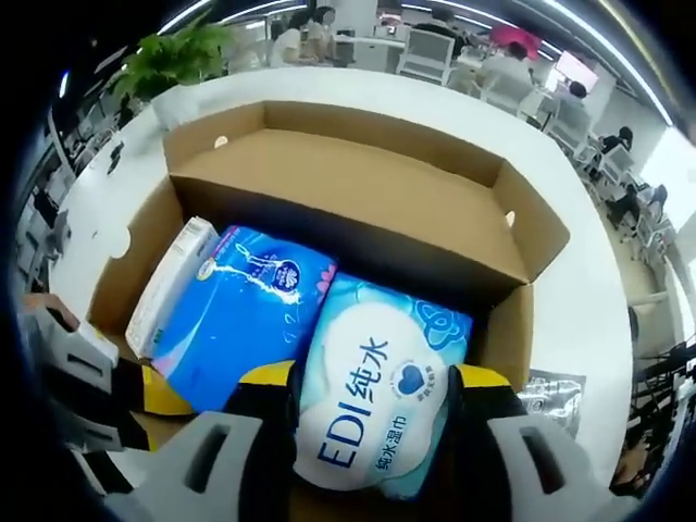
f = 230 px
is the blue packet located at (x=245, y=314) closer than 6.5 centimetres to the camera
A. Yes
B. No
B
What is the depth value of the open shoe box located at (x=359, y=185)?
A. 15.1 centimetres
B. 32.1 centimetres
A
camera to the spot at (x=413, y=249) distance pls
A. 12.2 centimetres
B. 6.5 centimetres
A
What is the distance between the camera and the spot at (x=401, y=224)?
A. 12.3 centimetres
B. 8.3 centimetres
A
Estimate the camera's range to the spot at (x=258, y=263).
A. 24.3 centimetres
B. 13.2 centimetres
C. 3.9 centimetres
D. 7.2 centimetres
B
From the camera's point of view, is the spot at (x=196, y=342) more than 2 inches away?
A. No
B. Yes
B
